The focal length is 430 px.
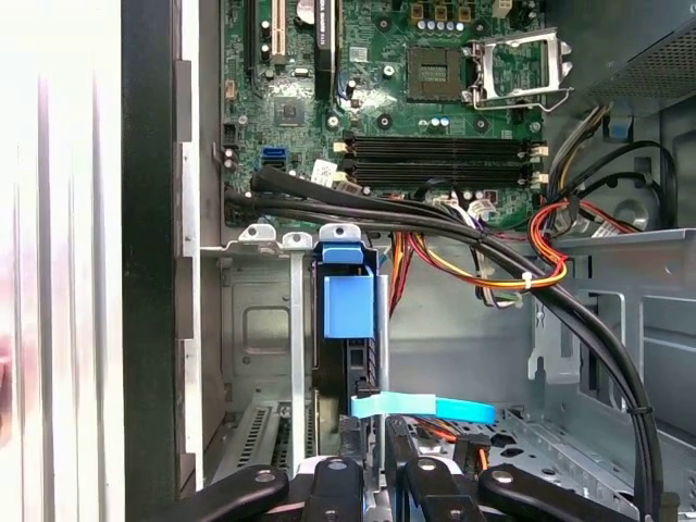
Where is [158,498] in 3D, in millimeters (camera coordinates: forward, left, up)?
(158, 71, -87)

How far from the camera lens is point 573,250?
29.7 cm

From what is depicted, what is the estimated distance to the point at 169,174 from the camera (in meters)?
0.159

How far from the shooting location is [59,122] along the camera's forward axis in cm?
32.2

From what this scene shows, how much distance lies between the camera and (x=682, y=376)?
0.860ft

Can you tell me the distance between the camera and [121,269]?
0.158 meters

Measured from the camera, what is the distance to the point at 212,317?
0.969ft

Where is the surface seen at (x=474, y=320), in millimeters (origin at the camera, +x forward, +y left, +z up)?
(348, -102, -44)

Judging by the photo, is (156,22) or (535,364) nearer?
(156,22)

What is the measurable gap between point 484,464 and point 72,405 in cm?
30.0

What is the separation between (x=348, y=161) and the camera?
30.1 centimetres

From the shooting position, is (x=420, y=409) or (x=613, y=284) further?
(x=613, y=284)

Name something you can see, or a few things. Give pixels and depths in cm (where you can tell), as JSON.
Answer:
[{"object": "flat blue data cable", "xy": [424, 408]}, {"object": "metal divider", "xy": [296, 348], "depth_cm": 18.3}, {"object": "disk", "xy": [348, 327], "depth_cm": 18.1}]

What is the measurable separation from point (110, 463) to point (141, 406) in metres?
0.221

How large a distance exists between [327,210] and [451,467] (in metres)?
0.161

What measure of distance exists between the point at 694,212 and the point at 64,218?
18.68 inches

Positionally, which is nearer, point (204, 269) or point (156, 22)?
point (156, 22)

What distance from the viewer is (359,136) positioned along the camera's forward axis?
315mm
